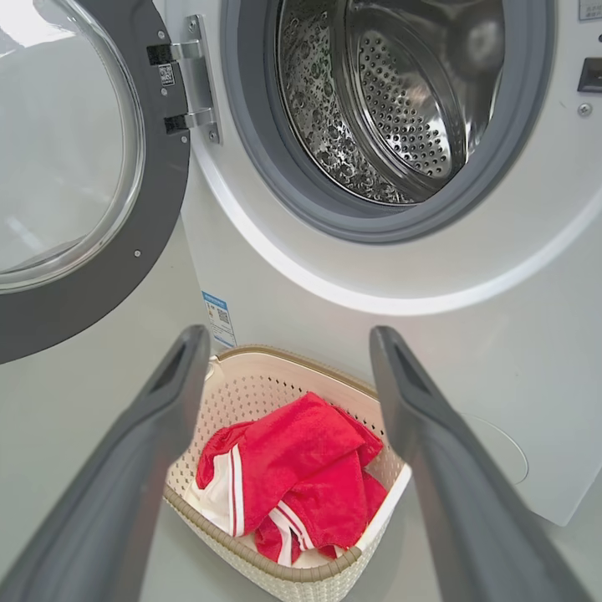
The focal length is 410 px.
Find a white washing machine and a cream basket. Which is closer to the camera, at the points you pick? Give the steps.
White washing machine: pixel (461, 165), depth ≈ 35.9 cm
Cream basket: pixel (260, 377), depth ≈ 57.1 cm
Compare the depths: 35.9 < 57.1
Closer to the camera: white washing machine
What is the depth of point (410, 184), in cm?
40.2
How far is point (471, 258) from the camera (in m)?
0.375
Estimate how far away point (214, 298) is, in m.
0.696
